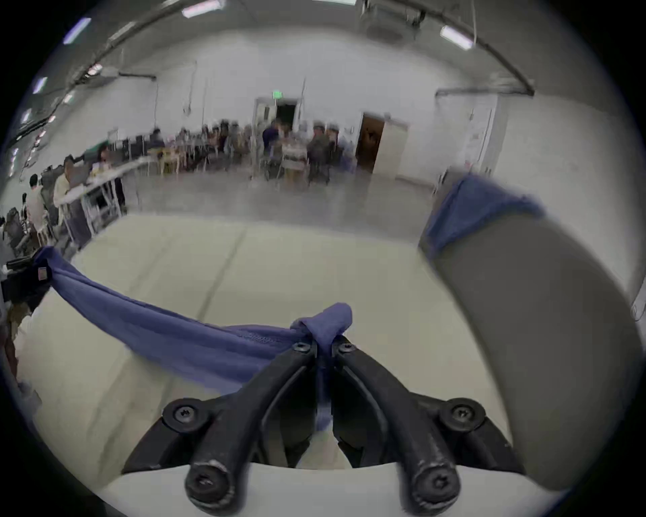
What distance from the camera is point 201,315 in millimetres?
450

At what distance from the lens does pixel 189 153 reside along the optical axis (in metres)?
3.449

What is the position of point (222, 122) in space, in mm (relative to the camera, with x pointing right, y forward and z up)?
(-2166, 3081, 2961)

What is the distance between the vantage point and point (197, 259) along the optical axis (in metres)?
0.623

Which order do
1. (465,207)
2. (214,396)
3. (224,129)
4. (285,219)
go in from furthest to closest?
1. (224,129)
2. (285,219)
3. (465,207)
4. (214,396)

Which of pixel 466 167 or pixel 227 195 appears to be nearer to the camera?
pixel 466 167

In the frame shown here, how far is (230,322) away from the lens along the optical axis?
1.501 ft

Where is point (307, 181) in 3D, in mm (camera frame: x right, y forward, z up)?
(-304, 3613, 1537)

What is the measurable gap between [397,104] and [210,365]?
24.519 feet

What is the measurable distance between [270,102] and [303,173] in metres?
3.944

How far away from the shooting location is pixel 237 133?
3.806 m

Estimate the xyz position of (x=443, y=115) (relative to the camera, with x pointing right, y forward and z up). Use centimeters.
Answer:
(436.0, 473.1, 517.1)

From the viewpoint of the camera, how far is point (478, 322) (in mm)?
502

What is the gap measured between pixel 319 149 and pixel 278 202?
5.317 feet

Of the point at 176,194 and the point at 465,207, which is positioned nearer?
the point at 465,207

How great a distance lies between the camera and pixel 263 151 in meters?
3.063

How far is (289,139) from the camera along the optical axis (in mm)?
3285

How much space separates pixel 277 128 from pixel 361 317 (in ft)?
12.173

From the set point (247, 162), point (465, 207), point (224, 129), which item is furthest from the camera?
point (247, 162)

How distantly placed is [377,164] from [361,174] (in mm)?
1385

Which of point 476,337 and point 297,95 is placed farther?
point 297,95

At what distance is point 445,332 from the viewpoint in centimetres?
52.8

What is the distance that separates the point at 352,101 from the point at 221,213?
5.697m
